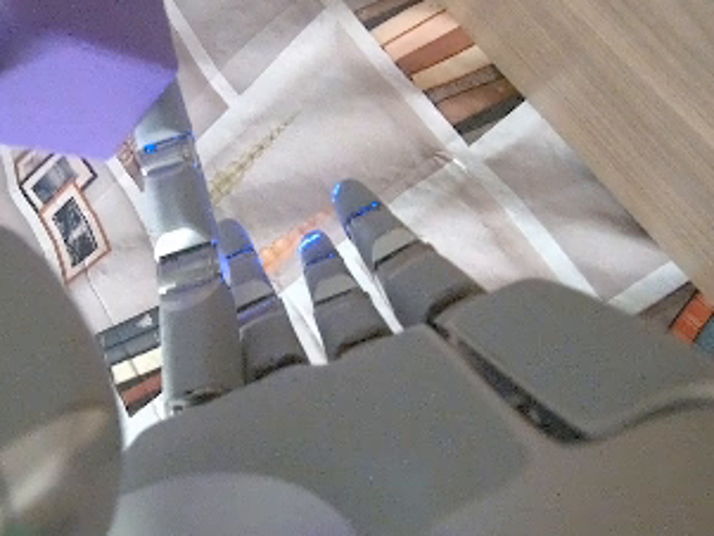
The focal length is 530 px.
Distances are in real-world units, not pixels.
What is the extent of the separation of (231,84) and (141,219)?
0.596ft

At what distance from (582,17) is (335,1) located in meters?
0.298

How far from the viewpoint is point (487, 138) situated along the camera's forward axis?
529 mm

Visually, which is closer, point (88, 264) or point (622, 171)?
point (622, 171)

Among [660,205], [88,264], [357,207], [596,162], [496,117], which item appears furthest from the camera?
[88,264]

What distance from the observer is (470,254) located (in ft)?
1.699

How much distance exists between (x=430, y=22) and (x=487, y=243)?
0.215m

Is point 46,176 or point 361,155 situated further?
point 46,176

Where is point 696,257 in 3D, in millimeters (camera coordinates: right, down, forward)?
(245, -9, 445)

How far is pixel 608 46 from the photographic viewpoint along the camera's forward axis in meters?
0.351

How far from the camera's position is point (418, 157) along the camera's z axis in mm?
540

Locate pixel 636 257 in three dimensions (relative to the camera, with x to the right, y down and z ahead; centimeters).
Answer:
(22.9, -1.0, 49.7)

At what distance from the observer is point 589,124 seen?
1.463 feet

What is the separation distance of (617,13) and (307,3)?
0.355m

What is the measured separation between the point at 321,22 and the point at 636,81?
0.334m

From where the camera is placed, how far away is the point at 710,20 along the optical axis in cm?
26.8

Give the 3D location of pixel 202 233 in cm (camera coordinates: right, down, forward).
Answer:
(-4.0, -0.8, 13.0)

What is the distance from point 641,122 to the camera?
379 millimetres

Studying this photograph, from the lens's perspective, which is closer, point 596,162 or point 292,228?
point 596,162

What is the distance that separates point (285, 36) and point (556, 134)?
293 mm

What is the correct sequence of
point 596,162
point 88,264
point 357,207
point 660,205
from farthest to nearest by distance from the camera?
point 88,264 > point 596,162 > point 660,205 > point 357,207

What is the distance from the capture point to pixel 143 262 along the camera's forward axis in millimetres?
585

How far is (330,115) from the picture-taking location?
1.864 ft
